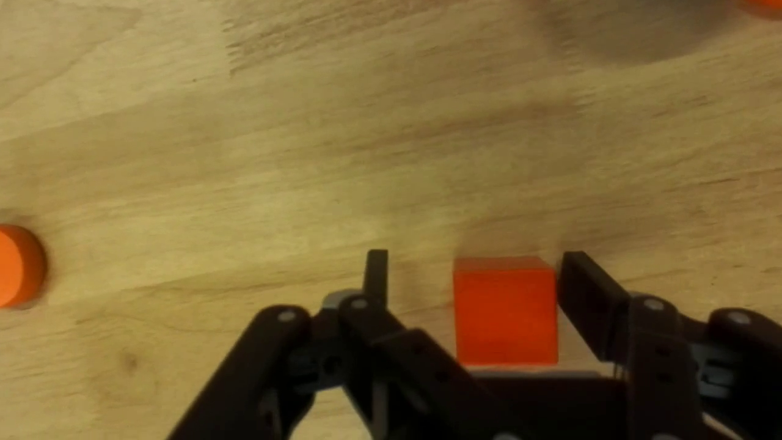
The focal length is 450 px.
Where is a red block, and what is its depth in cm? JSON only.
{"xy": [506, 315], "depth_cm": 14.6}
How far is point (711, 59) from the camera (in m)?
0.16
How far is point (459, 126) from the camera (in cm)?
17.3
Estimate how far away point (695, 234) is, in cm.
16.3
